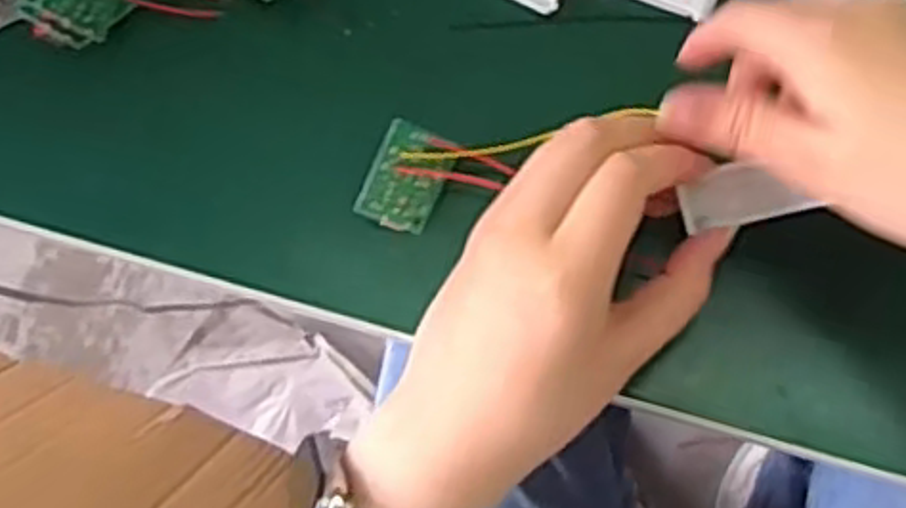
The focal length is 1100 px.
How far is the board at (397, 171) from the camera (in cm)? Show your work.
Endpoints: (429, 131), (382, 229)
Actual span ≈ 3.9 cm
Span in pixels = sqrt((429 - 382)^2 + (229 - 131)^2) = 109 px
Distance from the camera = focal length * actual span / span in pixels = 1100 * 3.9 / 109 = 39.4 cm
